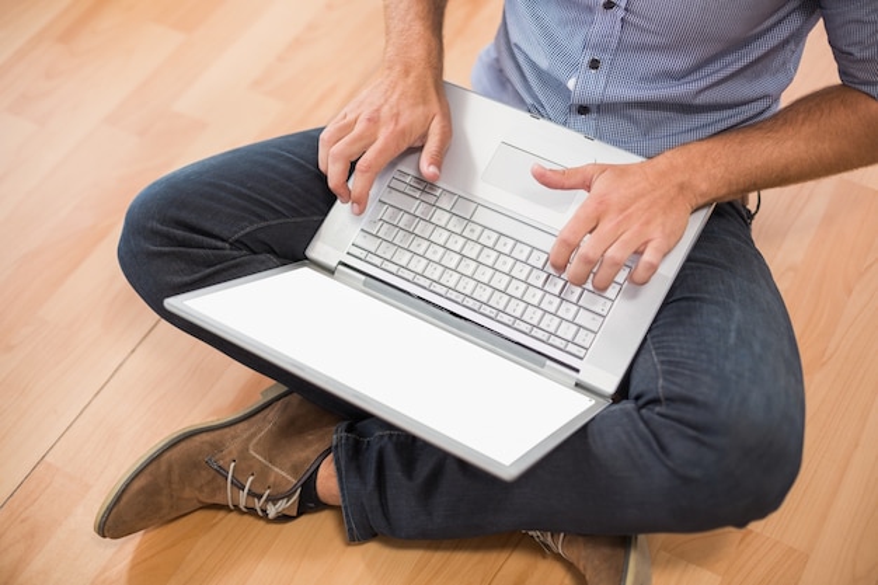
The laptop keyboard near (481, 267) and the brown suede shoe near (223, 466) sit about 0.3 metres from each other.
The width of the dark blue jeans is 0.4 metres.
Between the shoelace near (258, 502) and the laptop near (456, 299), the distance is 0.3 metres.
The segment joining the shoe sole near (176, 439) and the dark blue jeans near (596, 479) has a length of 0.4 metres.
Width-wise, the laptop comes in at 0.3 metres.
